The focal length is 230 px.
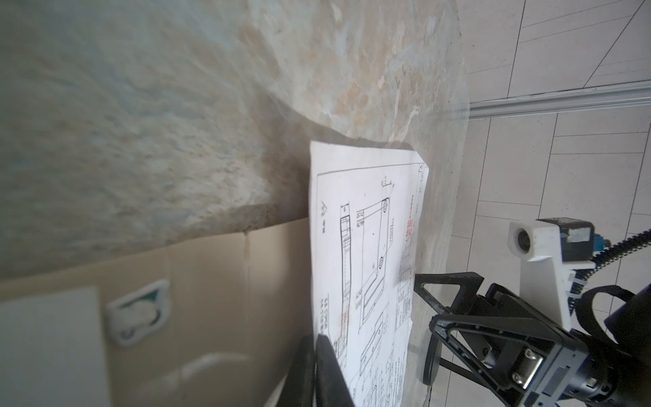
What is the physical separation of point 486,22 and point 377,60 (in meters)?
0.35

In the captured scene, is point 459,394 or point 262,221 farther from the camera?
point 459,394

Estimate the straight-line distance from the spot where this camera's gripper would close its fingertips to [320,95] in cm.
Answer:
9.8

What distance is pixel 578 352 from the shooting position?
0.17 meters

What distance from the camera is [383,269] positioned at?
178mm

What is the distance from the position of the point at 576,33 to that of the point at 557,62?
0.07 meters

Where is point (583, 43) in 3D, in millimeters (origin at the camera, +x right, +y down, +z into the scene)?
(413, -248, 351)

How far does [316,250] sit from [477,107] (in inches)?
26.80

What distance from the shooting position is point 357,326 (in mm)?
143

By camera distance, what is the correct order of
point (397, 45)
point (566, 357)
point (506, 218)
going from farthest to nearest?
point (506, 218)
point (566, 357)
point (397, 45)

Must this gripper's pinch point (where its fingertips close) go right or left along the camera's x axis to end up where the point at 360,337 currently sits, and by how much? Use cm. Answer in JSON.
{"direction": "right", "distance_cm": 3.1}

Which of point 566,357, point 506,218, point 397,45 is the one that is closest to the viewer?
point 397,45

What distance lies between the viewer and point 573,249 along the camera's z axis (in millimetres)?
198

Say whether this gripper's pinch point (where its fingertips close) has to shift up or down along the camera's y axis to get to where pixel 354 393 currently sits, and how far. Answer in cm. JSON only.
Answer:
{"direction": "down", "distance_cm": 6.7}

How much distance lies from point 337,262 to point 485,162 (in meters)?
0.67

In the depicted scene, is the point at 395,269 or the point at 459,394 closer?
the point at 395,269

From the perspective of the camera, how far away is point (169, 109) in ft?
0.17

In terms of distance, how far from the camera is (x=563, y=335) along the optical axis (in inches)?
6.93

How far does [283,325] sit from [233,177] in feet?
0.19

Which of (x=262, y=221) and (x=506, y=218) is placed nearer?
(x=262, y=221)

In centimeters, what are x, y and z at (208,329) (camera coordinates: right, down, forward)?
(-3.1, 3.1, 6.6)

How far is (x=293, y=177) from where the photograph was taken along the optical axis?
3.47 inches

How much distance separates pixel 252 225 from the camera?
7.5 cm

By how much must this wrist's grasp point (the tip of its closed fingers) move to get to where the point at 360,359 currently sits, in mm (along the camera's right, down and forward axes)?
(32, 44, 65)

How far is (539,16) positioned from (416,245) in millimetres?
354

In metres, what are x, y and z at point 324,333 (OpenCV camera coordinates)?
(0.004, 0.052, 0.107)

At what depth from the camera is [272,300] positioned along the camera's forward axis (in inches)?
3.28
